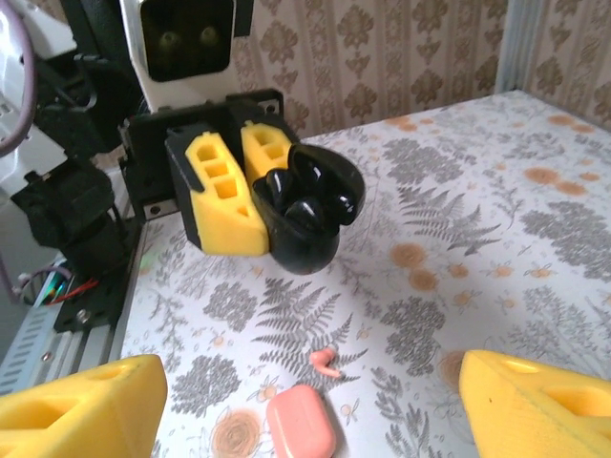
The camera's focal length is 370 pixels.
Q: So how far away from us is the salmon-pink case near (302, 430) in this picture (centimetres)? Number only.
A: 27
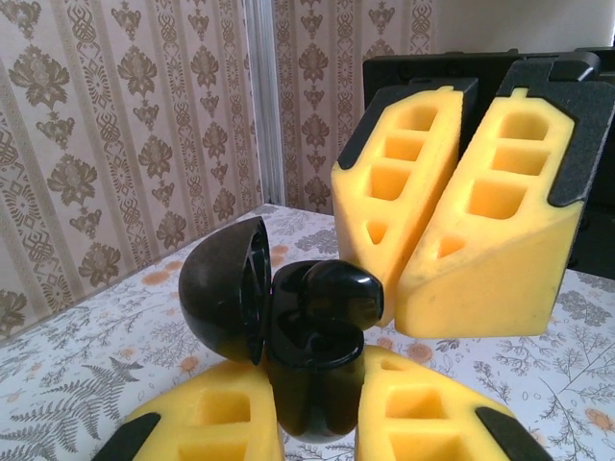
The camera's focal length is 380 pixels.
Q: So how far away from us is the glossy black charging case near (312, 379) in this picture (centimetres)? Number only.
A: 7
